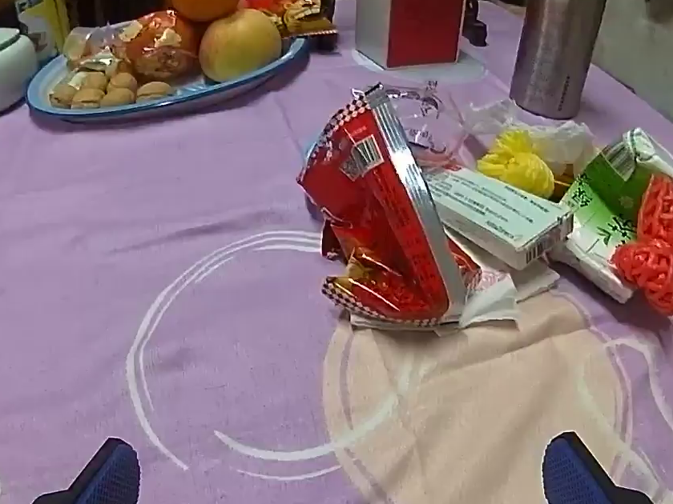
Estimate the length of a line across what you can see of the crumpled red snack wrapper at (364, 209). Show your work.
True size ≈ 11.1 cm
Endpoints: (323, 128), (424, 327)
Size in the image = sqrt((424 - 323)^2 + (327 - 128)^2) = 223 px
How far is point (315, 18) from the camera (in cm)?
47.9
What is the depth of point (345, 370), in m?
0.232
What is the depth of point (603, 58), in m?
1.302
